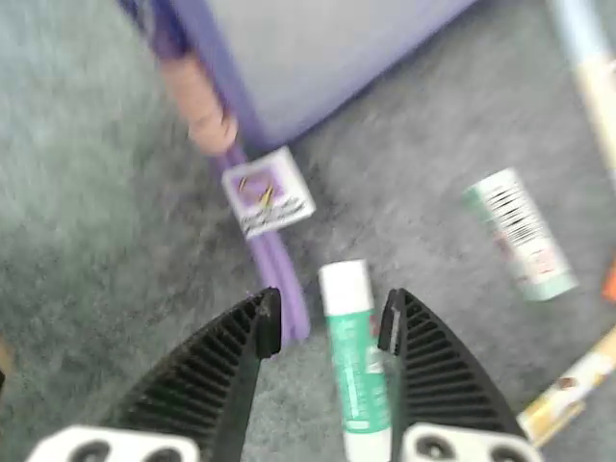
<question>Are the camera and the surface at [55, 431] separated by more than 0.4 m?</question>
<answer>no</answer>
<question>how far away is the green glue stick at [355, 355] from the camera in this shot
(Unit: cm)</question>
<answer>Roughly 17 cm.</answer>
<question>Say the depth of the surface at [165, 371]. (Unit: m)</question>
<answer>The camera is 0.09 m from the surface at [165, 371].</answer>
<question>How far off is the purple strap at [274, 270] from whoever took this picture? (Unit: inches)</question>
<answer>I'd estimate 7 in.</answer>
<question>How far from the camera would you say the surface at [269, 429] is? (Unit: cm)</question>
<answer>About 18 cm.</answer>
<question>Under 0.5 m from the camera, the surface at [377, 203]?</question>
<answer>yes</answer>
